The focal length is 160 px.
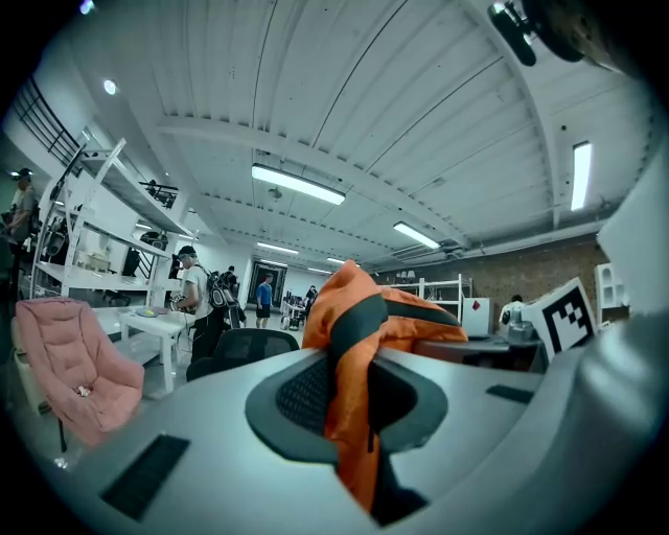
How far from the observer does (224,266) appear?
13.551 ft

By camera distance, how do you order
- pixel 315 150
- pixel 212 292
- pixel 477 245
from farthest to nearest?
pixel 477 245 → pixel 315 150 → pixel 212 292

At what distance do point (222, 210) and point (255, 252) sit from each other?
5.319 ft

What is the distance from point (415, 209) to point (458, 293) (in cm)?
245.6

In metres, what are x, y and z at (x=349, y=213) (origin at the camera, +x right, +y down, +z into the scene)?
(0.243, -1.031, 2.995)

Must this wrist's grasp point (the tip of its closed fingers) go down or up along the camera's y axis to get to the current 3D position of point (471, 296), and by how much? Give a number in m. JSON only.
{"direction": "down", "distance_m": 0.641}

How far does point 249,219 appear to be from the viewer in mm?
3646

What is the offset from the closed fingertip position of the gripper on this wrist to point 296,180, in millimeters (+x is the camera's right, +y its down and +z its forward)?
(-493, -1075, 1596)

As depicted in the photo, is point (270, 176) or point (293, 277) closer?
point (270, 176)

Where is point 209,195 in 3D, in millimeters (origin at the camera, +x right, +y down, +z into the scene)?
(-2726, -1505, 2664)

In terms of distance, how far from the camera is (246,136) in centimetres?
128.6

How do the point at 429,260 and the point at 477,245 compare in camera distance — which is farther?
the point at 429,260

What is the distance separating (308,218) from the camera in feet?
11.088

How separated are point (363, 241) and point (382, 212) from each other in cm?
146.5

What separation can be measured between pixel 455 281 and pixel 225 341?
379.8 cm

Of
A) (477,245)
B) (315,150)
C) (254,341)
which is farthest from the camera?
(477,245)

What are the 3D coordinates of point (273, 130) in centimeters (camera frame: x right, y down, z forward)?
(-71.6, -152.9, 137.0)

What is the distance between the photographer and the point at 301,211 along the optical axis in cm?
309.1

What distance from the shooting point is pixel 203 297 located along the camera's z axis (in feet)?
3.929

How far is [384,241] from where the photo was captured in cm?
405.0

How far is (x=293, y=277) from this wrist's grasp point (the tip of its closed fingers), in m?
4.903

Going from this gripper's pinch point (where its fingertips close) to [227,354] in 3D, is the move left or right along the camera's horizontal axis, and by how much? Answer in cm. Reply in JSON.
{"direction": "left", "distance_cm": 40.6}

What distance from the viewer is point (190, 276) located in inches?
43.70

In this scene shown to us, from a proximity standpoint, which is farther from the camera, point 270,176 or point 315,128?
point 270,176

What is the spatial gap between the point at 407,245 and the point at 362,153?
116.34 inches

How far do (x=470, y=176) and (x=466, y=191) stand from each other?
325 millimetres

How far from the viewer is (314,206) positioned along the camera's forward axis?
285.9 cm
